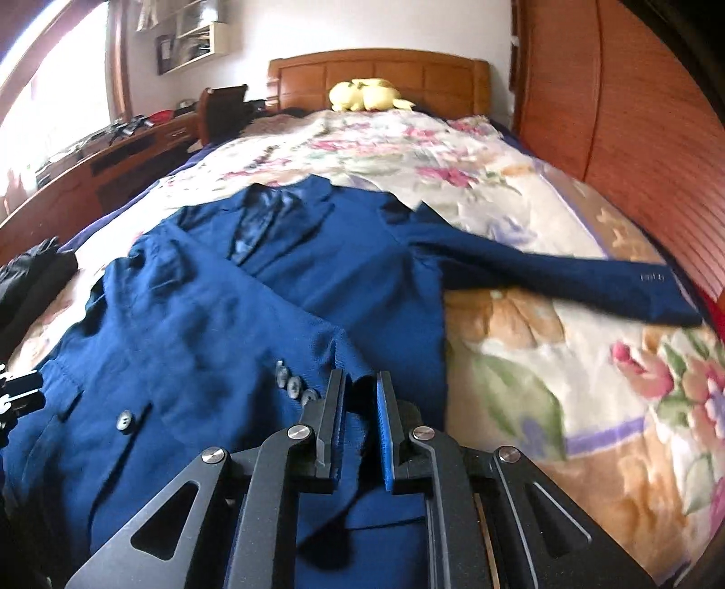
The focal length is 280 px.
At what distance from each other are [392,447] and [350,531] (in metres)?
0.080

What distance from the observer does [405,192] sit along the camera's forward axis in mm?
431

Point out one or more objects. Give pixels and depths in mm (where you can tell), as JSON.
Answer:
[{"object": "cuff buttons", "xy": [295, 385], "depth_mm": 150}, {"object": "desk", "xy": [113, 150]}]

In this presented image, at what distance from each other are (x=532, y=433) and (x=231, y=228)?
1.236 ft

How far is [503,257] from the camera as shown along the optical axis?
0.237 meters

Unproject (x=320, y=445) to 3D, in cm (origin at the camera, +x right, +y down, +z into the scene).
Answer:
(-1.1, 3.9, 7.1)

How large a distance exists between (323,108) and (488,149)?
4.392ft

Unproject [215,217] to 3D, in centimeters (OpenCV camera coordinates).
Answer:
(-21.1, -13.0, 35.2)

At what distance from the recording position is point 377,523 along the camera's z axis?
106mm

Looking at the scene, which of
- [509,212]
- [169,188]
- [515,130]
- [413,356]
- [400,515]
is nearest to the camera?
[400,515]

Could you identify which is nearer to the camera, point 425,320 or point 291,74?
point 425,320

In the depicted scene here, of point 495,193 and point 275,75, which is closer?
point 495,193

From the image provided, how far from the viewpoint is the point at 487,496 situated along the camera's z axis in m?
0.057

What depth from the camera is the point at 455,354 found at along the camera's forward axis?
7.61 inches

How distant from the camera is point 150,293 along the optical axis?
217 millimetres

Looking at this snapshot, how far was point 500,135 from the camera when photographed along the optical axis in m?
1.087

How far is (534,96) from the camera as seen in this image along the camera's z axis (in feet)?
2.750

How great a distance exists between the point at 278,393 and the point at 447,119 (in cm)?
182.3
